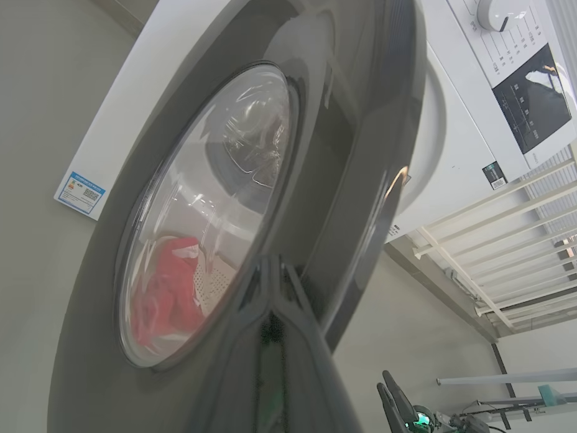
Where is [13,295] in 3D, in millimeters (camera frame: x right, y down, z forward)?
(-550, 158, 551)

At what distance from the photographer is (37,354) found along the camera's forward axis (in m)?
0.525

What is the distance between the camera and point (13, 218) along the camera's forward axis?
620 mm

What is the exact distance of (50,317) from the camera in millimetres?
578

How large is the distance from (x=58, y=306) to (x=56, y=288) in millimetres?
42

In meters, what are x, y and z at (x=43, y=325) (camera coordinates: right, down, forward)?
(-0.496, 0.221, 0.561)

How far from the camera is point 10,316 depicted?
52.6cm

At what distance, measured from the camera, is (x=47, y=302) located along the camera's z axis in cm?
59.0

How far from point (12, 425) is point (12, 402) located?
3.7 centimetres

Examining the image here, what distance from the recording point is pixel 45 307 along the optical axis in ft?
1.910

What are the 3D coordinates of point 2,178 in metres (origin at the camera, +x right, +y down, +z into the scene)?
(-0.660, -0.089, 0.645)

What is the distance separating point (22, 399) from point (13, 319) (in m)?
0.151

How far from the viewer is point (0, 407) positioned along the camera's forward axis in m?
0.441

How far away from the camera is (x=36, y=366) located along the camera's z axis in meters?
0.514

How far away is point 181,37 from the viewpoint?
0.371 metres
